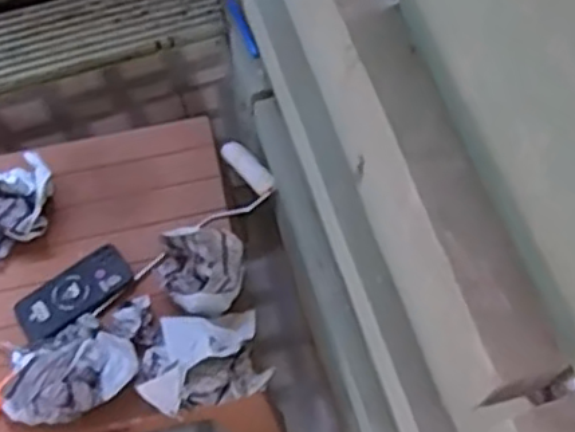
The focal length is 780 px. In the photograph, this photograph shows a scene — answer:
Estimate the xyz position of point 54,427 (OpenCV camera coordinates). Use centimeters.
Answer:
(-31.3, 28.3, 105.8)

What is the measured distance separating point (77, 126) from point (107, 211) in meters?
0.230

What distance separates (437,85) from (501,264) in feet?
0.426

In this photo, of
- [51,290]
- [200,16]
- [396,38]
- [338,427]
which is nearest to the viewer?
[396,38]

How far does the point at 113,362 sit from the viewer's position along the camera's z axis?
1.041 metres

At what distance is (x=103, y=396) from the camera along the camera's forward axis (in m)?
1.030

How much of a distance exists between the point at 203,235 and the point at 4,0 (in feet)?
1.884

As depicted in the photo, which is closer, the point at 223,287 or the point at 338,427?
the point at 223,287

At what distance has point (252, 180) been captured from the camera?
123.1 cm

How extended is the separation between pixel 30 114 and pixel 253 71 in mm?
399

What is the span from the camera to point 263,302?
1.634m

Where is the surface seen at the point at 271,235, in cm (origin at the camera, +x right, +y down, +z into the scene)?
(-3.5, 4.2, 170.7)

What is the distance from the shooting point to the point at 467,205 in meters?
0.483

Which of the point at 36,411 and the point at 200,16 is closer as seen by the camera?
the point at 36,411

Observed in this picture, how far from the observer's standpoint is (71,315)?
1.133 m

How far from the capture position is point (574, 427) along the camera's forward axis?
42.5 centimetres

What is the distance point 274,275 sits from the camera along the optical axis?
165.7 centimetres

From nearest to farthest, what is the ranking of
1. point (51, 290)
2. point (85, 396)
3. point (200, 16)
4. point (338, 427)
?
point (85, 396), point (51, 290), point (200, 16), point (338, 427)

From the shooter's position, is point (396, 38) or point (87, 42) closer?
point (396, 38)

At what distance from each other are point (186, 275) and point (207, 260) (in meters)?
0.034

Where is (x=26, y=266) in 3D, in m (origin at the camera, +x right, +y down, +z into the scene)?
(-0.395, 0.076, 1.190)

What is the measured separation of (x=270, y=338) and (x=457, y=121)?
1.177 meters

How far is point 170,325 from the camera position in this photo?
1049mm
